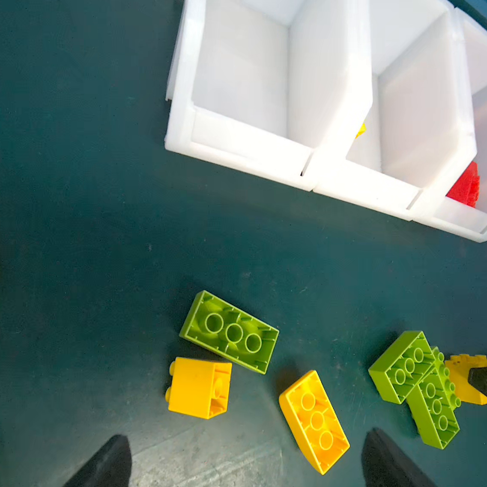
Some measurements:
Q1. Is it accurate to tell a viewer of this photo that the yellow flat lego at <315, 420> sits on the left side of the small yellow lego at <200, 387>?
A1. no

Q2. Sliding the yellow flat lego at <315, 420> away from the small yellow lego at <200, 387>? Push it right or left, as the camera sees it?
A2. right

